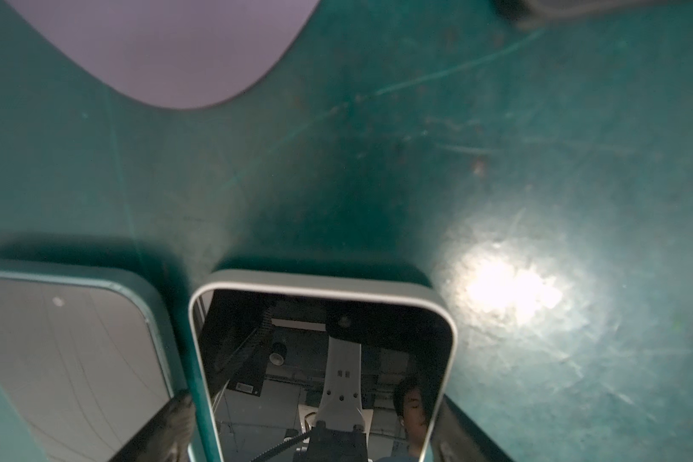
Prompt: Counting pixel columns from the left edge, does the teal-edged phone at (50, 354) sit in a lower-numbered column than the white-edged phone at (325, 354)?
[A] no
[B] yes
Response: B

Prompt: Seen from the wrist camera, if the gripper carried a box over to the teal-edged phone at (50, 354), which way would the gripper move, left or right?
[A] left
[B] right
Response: A

